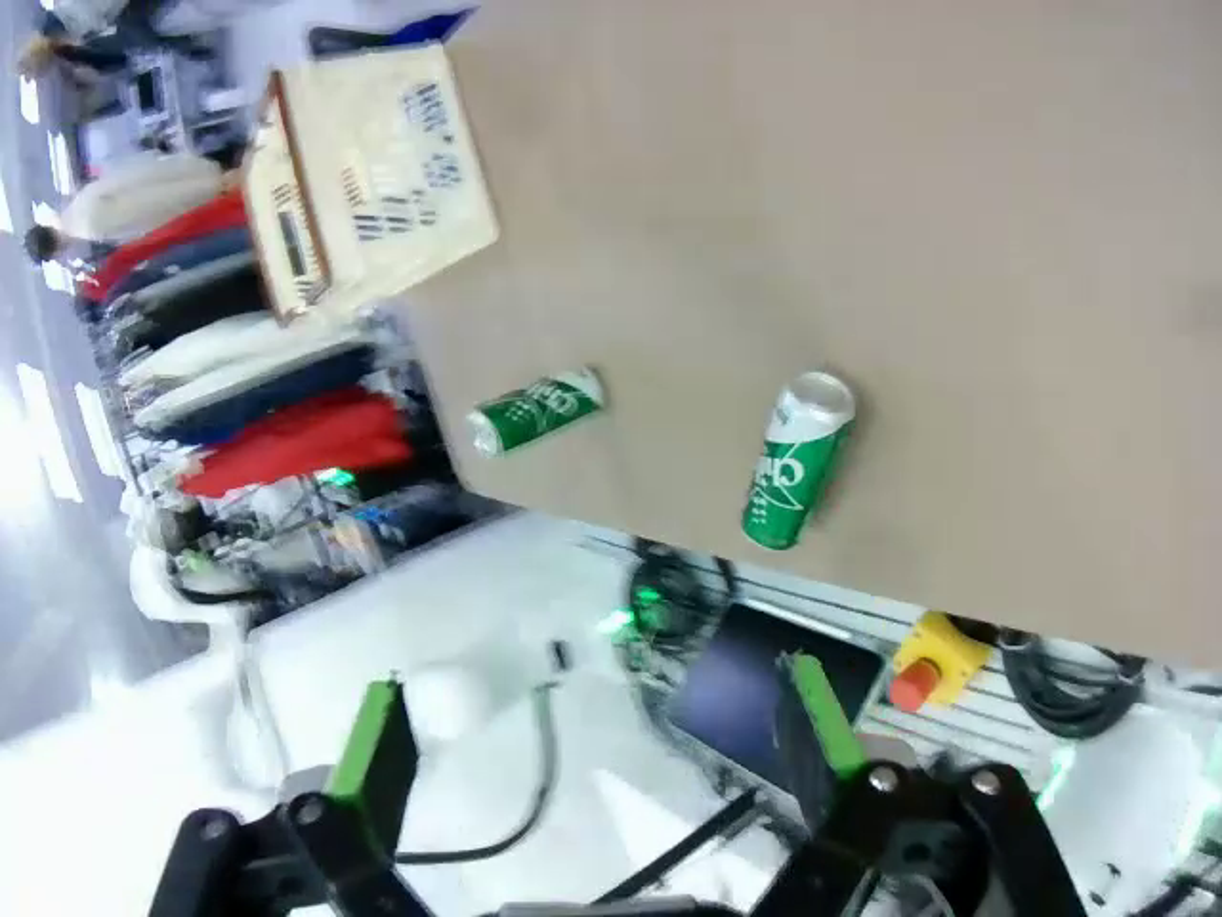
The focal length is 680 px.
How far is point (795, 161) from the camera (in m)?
0.403
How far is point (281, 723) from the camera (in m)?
1.734
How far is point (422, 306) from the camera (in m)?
0.985
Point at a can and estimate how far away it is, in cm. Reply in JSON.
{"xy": [816, 409], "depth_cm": 42.5}
